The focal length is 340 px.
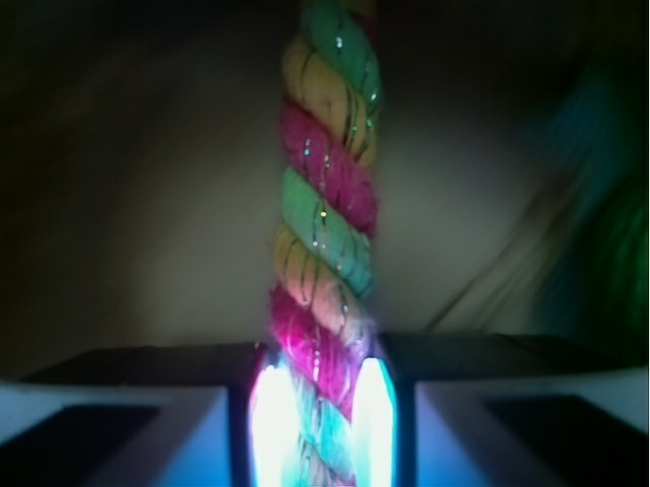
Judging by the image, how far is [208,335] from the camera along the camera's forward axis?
0.269 ft

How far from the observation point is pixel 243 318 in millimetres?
81

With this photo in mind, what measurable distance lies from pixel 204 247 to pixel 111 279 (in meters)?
0.027

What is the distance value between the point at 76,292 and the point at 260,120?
0.219ft

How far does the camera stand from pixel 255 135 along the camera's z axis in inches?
3.40

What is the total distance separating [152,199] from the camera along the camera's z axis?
8.6cm

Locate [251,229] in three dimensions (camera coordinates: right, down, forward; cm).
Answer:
(-1.5, -0.5, 8.4)

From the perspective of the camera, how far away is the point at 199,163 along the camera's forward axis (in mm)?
86

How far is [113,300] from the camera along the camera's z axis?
86mm

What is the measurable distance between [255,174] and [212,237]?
0.020 meters

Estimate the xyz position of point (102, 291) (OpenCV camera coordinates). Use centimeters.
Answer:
(-5.5, 1.1, 8.6)

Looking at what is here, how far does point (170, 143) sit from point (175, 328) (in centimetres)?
4.8

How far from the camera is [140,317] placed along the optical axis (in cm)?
8.5

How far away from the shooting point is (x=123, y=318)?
0.085m

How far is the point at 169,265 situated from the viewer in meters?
0.086

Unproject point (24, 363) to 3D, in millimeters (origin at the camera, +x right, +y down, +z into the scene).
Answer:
(-77, 31, 84)
